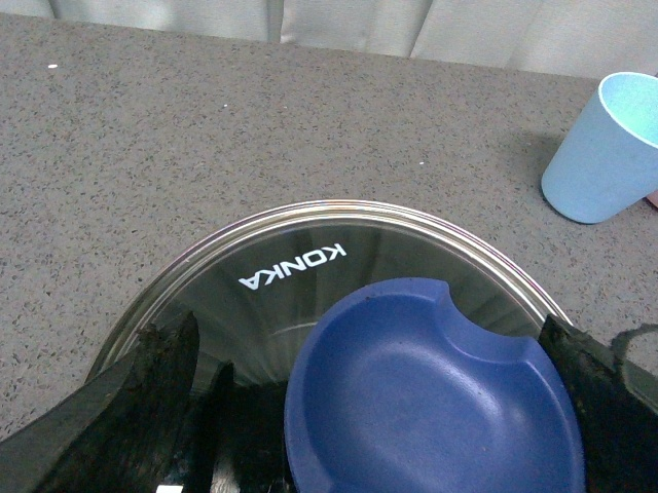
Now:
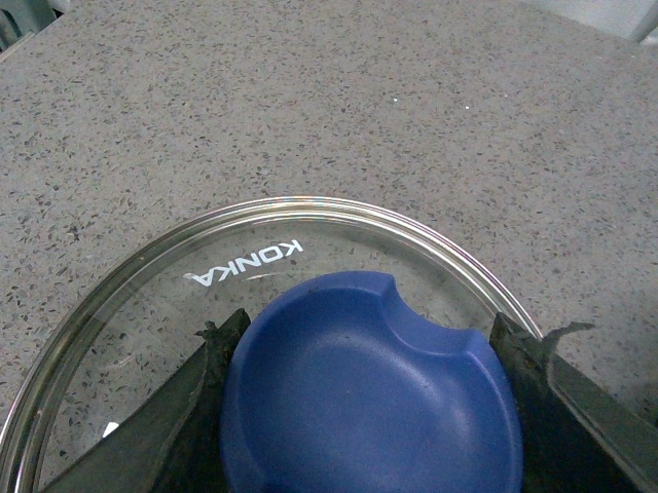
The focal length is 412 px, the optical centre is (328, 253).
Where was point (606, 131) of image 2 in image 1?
[213, 138]
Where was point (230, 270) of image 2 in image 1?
moved
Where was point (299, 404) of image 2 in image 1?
moved
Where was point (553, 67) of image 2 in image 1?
[175, 88]
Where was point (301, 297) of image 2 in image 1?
moved
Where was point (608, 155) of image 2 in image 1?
[208, 161]
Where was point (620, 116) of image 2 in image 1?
[232, 120]
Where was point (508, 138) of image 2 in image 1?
[106, 172]
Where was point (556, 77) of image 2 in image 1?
[176, 97]
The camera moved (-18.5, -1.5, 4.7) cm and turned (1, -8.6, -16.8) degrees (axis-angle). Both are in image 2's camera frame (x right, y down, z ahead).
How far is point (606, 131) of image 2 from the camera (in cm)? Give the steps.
Match in image 1: (213, 138)
Lens distortion: small
Corrected for the turn = (213, 138) rotated by (-1, 8.6, 16.8) degrees = (313, 130)
Parallax in x = 313 - 606 = -293 px
Pixels from centre = 313 - 328 = -15 px
Depth = (focal length * move right - pixels from centre * move ahead) / parallax = (412 * (-18.5) - (-15) * 4.7) / (-293) = (-7622 - (-70.5)) / (-293) = -7551.5 / (-293) = 25.8 cm
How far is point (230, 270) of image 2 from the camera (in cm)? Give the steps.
Match in image 1: it moved, so can't triangulate
Depth by eye: about 15.8 cm
